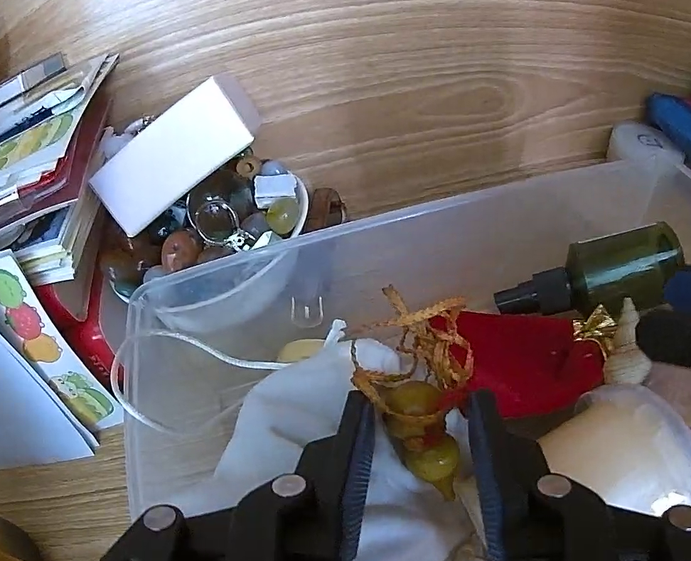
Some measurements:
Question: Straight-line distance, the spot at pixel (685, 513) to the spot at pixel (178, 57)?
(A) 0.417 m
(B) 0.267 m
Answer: B

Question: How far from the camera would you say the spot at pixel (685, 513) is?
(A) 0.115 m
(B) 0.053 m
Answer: B

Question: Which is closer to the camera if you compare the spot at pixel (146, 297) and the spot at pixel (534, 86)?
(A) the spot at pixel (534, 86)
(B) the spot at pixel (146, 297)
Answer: B

